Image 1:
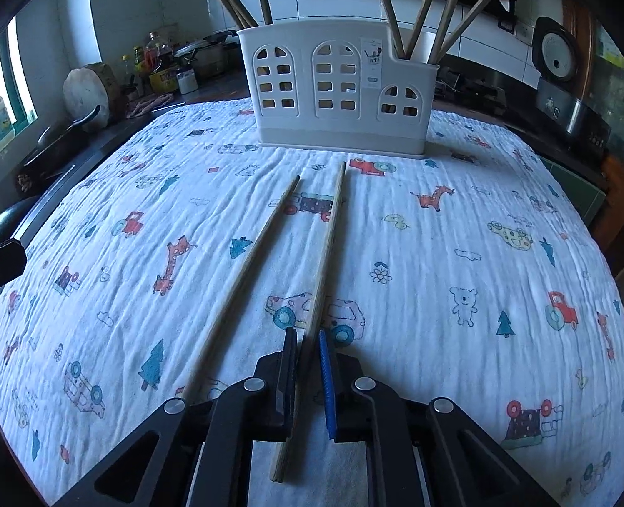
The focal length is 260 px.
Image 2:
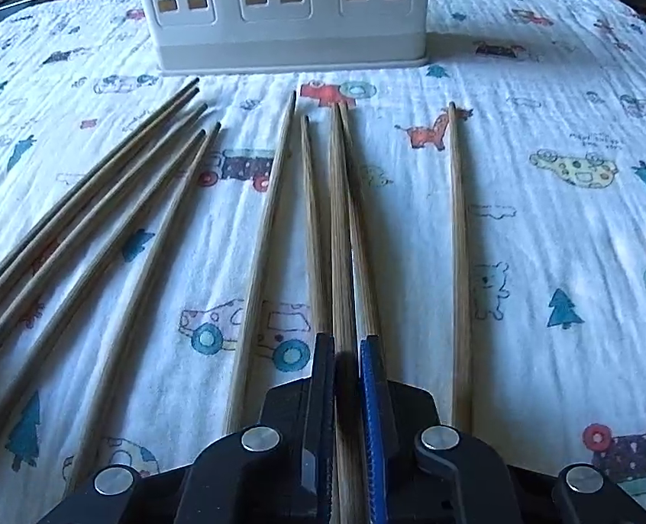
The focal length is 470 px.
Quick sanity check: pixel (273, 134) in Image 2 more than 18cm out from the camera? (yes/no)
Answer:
yes
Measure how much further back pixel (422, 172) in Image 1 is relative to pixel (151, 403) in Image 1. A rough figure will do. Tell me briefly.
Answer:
Around 13cm, I think.
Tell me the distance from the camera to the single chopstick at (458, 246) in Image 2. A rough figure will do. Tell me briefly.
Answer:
About 18cm.
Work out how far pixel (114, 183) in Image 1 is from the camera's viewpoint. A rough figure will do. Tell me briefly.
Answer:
Looks like 27cm.
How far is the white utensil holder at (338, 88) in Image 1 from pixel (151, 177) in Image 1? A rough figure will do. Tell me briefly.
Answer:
Somewhere around 23cm.
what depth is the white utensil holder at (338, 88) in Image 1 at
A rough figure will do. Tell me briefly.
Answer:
Looks like 21cm.
